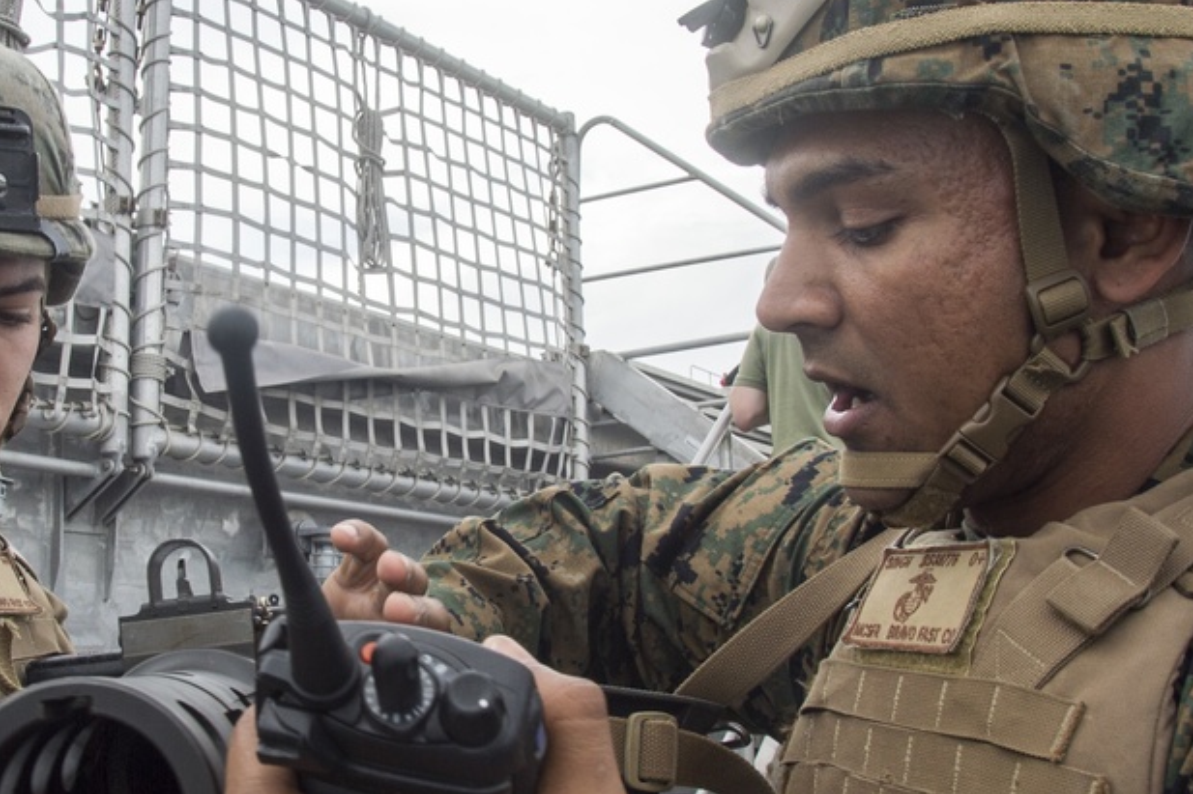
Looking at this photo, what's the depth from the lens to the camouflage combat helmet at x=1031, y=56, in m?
0.798 m
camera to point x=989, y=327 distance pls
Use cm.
80.9 cm
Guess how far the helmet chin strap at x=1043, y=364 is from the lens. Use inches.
31.4 in
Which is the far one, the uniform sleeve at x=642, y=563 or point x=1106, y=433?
the uniform sleeve at x=642, y=563
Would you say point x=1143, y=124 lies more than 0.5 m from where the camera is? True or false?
true
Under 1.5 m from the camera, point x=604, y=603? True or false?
true
